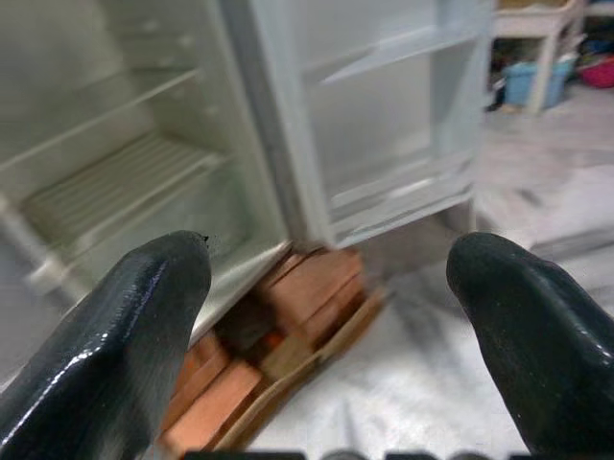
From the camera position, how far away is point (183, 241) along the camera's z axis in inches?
3.35

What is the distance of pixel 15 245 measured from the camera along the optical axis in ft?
1.598

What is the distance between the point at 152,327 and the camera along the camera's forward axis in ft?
0.220

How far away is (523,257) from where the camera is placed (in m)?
0.078

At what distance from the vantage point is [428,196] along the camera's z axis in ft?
2.778

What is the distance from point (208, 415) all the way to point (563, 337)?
0.881 metres

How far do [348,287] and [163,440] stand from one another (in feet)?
1.707

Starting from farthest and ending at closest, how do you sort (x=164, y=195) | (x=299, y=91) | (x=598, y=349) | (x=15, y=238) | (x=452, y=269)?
(x=164, y=195) → (x=299, y=91) → (x=15, y=238) → (x=452, y=269) → (x=598, y=349)

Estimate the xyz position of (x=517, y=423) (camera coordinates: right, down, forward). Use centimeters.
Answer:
(4.1, 3.8, 7.5)

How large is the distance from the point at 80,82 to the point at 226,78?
1.166 ft

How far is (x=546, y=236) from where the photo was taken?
1116 mm

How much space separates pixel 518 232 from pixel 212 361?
928 millimetres

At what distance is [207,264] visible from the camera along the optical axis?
0.327 feet

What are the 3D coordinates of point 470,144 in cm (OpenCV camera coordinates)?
(34.6, -18.1, 82.9)

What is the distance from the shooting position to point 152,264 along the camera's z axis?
71 mm

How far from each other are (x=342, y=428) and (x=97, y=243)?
0.603 metres

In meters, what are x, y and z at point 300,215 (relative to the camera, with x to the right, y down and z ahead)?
(-0.017, -0.030, 0.846)

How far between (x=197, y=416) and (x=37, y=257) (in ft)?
1.611

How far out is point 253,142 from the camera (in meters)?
0.766

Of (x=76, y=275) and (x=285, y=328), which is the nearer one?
(x=76, y=275)

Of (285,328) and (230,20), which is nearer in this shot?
(230,20)

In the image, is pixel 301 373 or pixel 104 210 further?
pixel 301 373

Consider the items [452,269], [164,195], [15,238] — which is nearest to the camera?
[452,269]
